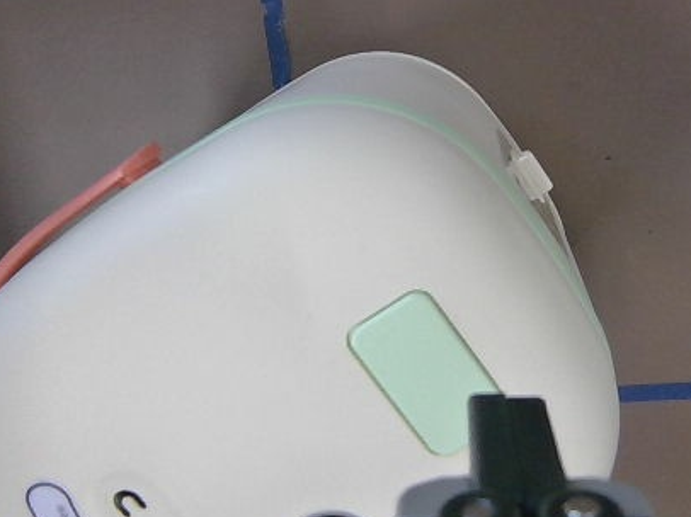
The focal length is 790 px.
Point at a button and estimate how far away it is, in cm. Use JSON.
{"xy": [424, 373], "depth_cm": 20.6}
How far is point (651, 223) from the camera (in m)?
0.39
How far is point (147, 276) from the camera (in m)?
0.20
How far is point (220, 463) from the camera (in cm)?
21.3
